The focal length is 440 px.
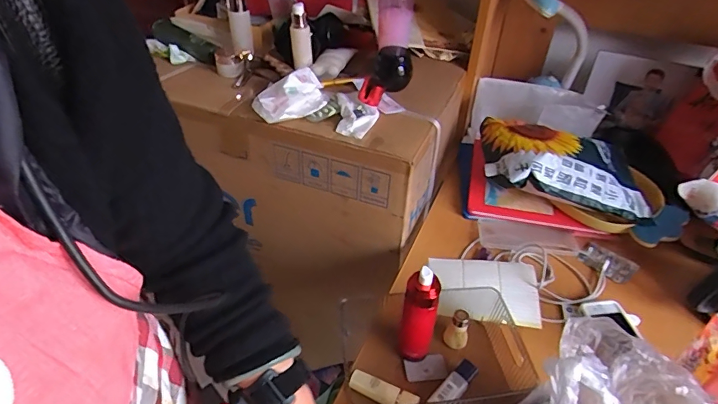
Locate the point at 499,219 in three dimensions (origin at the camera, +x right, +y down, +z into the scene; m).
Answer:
(0.260, 0.032, 0.814)

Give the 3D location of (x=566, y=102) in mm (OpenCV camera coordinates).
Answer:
(432, -208, 915)

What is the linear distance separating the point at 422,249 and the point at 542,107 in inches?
15.87

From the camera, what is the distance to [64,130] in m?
0.178

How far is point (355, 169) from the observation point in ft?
2.339

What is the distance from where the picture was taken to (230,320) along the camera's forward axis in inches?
14.87

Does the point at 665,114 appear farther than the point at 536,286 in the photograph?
Yes

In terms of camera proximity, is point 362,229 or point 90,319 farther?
point 362,229

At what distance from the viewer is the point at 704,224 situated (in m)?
0.762

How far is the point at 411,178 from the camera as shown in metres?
0.692

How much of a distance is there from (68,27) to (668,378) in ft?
1.729

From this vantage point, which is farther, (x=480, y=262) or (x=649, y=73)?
(x=649, y=73)

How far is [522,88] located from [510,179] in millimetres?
296

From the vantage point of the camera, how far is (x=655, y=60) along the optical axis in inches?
36.72

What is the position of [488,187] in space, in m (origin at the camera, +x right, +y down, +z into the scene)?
(0.249, -0.027, 0.849)

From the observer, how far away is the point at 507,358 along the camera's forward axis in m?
0.587

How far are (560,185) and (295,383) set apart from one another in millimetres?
570

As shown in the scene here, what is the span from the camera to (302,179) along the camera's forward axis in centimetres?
77.6

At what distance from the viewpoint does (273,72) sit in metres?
0.828

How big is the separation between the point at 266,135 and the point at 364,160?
0.587 ft

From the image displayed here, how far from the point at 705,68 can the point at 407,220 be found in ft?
2.300

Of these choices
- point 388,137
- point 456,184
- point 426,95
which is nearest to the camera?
point 388,137

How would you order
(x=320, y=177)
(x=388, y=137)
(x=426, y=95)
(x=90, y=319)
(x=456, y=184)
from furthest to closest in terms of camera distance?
(x=456, y=184) → (x=426, y=95) → (x=320, y=177) → (x=388, y=137) → (x=90, y=319)
